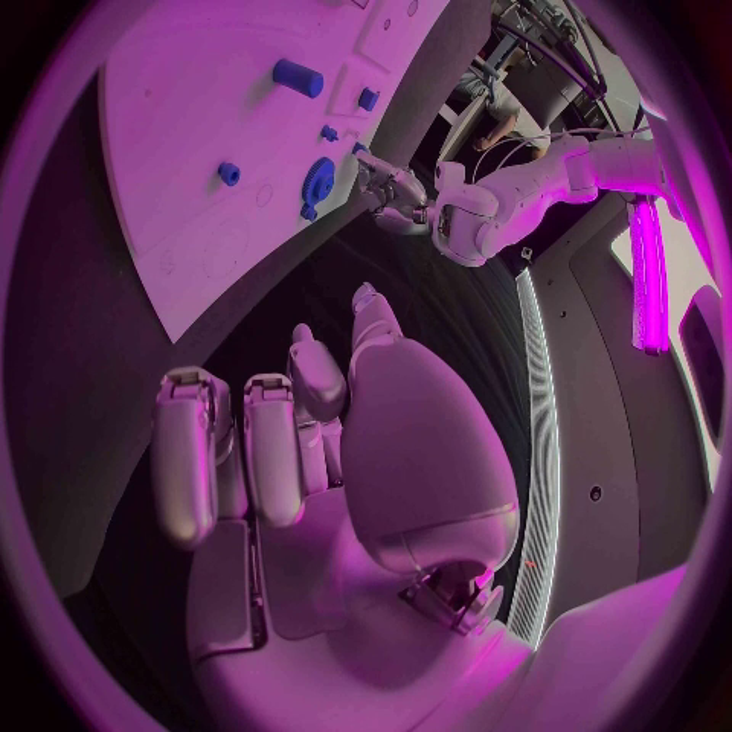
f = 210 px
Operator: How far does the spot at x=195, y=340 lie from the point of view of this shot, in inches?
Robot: 8.6in
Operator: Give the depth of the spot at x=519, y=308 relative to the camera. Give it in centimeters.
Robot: 210.4cm
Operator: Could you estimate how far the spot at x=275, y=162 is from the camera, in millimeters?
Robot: 156mm
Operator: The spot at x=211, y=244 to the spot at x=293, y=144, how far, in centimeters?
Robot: 11.6cm
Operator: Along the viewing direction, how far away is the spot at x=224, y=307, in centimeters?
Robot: 24.7cm
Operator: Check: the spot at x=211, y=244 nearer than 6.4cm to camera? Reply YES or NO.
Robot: NO
